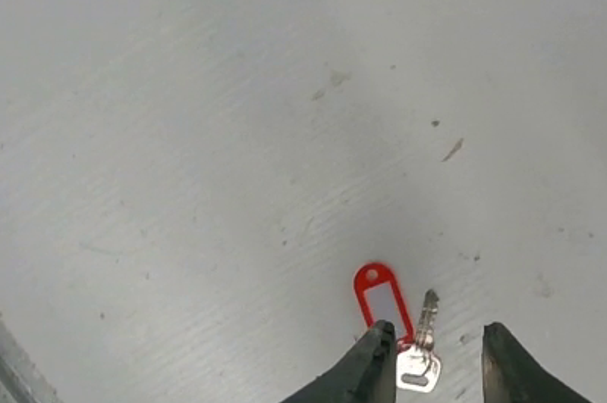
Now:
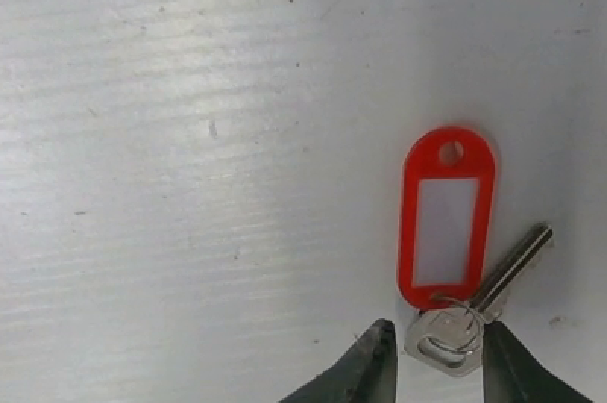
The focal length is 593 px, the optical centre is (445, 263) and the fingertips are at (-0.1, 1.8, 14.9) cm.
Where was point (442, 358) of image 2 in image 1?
[417, 383]
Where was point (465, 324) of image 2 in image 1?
[420, 358]
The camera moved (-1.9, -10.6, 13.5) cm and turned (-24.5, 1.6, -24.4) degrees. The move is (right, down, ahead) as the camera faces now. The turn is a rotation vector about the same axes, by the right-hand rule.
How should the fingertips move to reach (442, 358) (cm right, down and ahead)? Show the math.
Match in image 1: (417, 383)
Lens distortion: small
Without the rotation = (417, 383) rotated by (24.5, -1.6, 24.4) degrees = (407, 107)
Shift in y = 107 - 358 = -251 px
Pixels from centre = 107 - 263 = -156 px
Depth = (focal length * move down - pixels from centre * move ahead) / shift = (593 * (-10.6) - (-156) * 13.5) / (-251) = (-6285.8 - (-2106)) / (-251) = -4179.8 / (-251) = 16.7 cm
Right of the camera = (x - centre x) * depth / focal length = (442 - 445) * 16.7 / 593 = -0.1 cm
Down from the camera = (y - centre y) * depth / focal length = (358 - 263) * 16.7 / 593 = 2.7 cm
From the fingertips = (right, down, depth) - fingertips = (-0.1, 2.7, 16.7) - (-0.1, 1.8, 14.9) = (0.0, 0.9, 1.8) cm
Would closing now pinch that exact spot? no
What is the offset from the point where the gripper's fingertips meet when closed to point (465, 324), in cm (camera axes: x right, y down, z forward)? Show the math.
Match in image 1: (420, 358)
Lens distortion: small
Without the rotation = (420, 358) rotated by (24.5, -1.6, 24.4) degrees = (420, 84)
Shift in y = 84 - 324 = -240 px
Pixels from centre = 84 - 263 = -179 px
Depth = (focal length * move down - pixels from centre * move ahead) / shift = (593 * (-10.6) - (-179) * 13.5) / (-240) = (-6285.8 - (-2416.5)) / (-240) = -3869.3 / (-240) = 16.1 cm
Right of the camera = (x - centre x) * depth / focal length = (465 - 445) * 16.1 / 593 = 0.5 cm
Down from the camera = (y - centre y) * depth / focal length = (324 - 263) * 16.1 / 593 = 1.7 cm
From the fingertips = (right, down, depth) - fingertips = (0.5, 1.7, 16.1) - (-0.1, 1.8, 14.9) = (0.6, -0.1, 1.2) cm
Would closing now pinch that exact spot? maybe
